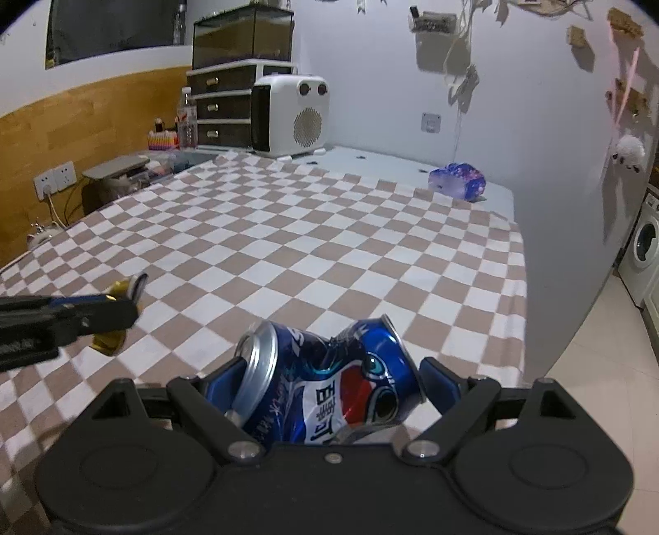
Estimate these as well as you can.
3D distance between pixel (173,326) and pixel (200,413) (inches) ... 9.2
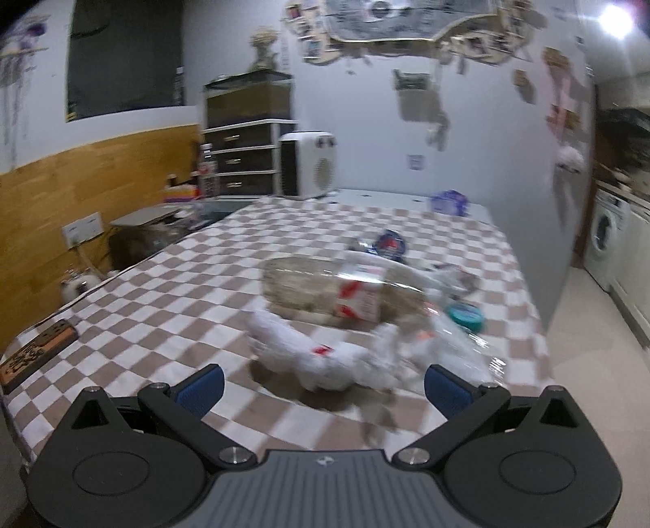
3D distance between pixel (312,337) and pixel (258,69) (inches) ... 40.2
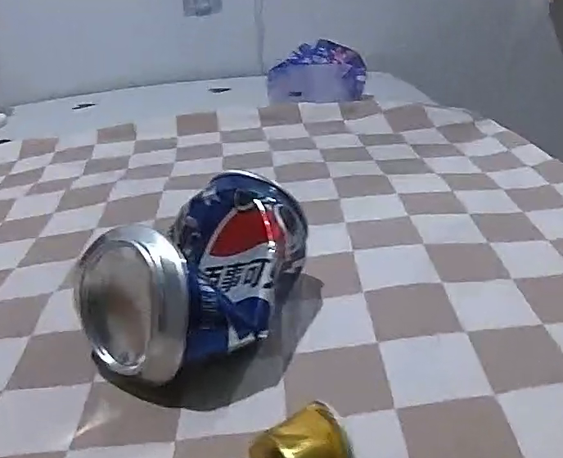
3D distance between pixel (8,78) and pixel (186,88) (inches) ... 11.4
